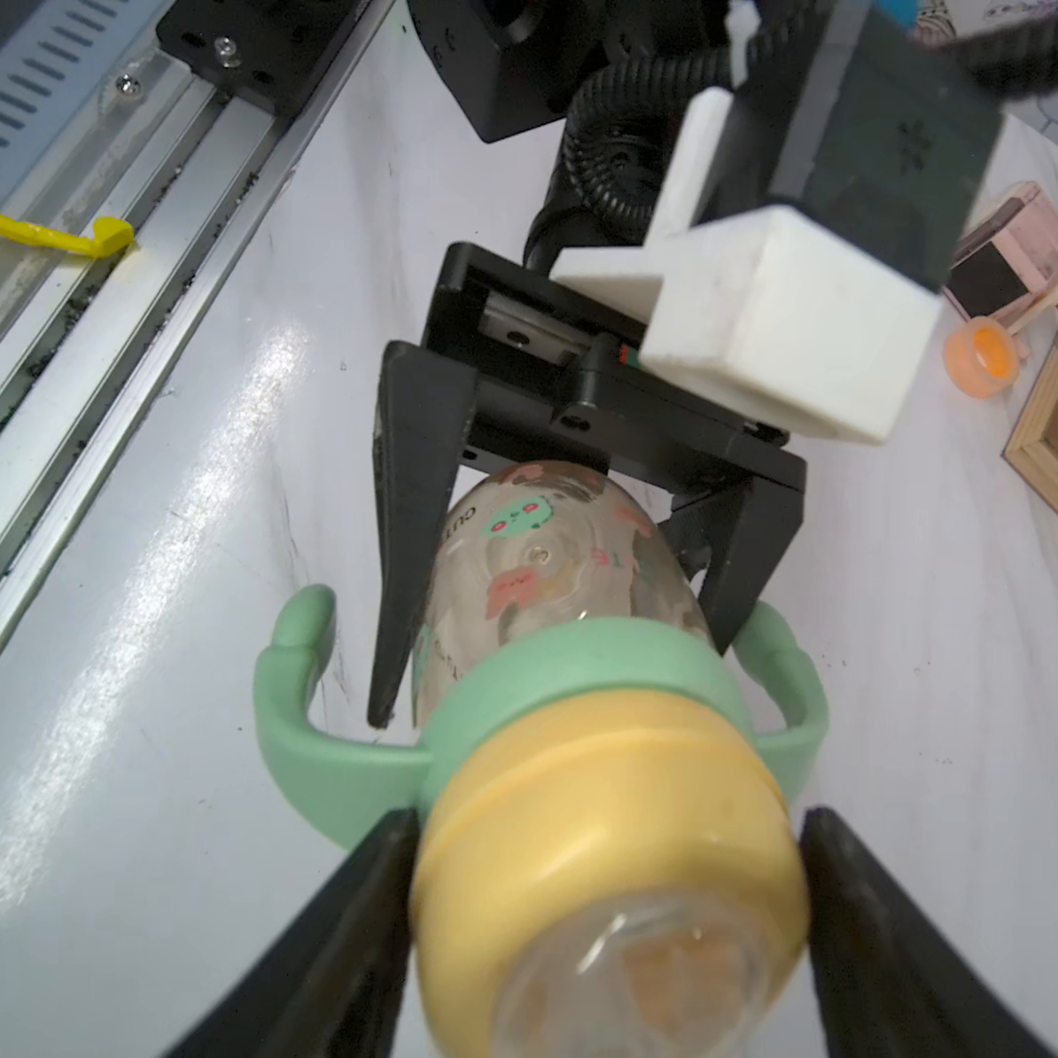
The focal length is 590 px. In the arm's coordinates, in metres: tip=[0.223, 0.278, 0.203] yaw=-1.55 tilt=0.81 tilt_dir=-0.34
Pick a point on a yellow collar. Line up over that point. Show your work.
Yellow collar: at (603, 828)
Where the gripper would land: (609, 849)
Offset right in the picture ≈ -0.010 m
Offset up in the picture ≈ 0.007 m
Picture right, in the arm's axes = (cos(yaw), sin(yaw)) = (cos(-1.55), sin(-1.55)) = (0.021, -1.000)
Picture up, in the arm's axes = (-sin(yaw), cos(yaw)) = (1.000, 0.021)
Move = offset right * picture right + offset up * picture up = -0.010 * (0.021, -1.000) + 0.007 * (1.000, 0.021) = (0.007, 0.010) m
Target = tip + move = (0.223, 0.278) + (0.007, 0.010) = (0.230, 0.288) m
Distance to move = sqrt(0.007^2 + 0.010^2) = 0.012 m
Lined up to begin with (within 0.02 m)? 0.012 < 0.02, so yes
